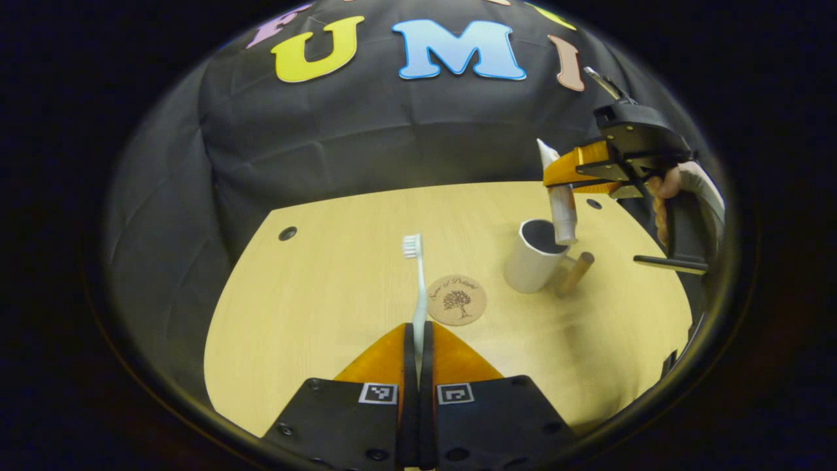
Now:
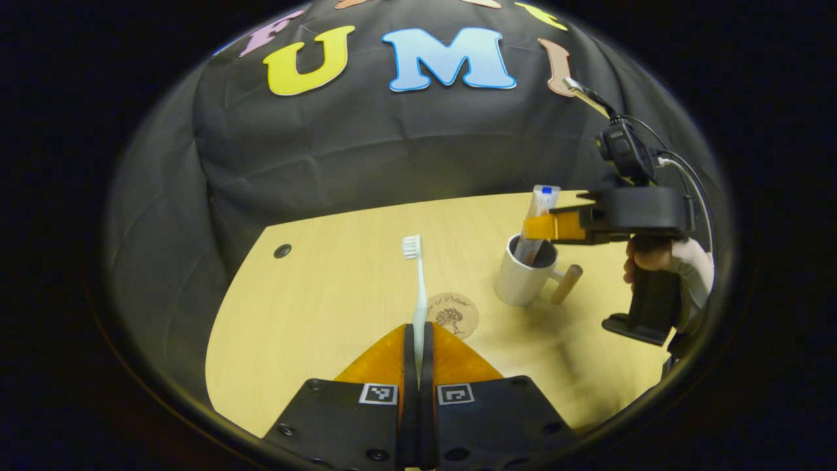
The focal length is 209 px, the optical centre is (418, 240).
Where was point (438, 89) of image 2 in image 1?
[448, 78]
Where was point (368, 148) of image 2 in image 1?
[376, 133]
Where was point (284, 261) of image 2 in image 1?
[289, 245]
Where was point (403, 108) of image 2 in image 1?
[413, 95]
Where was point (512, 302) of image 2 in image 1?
[522, 289]
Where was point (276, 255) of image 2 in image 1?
[281, 238]
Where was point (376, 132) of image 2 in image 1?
[385, 117]
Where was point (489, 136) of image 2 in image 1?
[498, 124]
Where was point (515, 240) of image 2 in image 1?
[527, 225]
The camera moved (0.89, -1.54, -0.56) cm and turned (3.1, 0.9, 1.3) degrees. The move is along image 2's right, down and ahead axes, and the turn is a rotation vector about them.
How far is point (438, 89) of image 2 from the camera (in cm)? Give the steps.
Match in image 1: (448, 78)
Lens distortion: too large to triangulate
Depth by eye: about 49.1 cm
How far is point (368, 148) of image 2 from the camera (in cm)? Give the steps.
Match in image 1: (376, 133)
Lens distortion: too large to triangulate
Depth by eye: about 58.9 cm
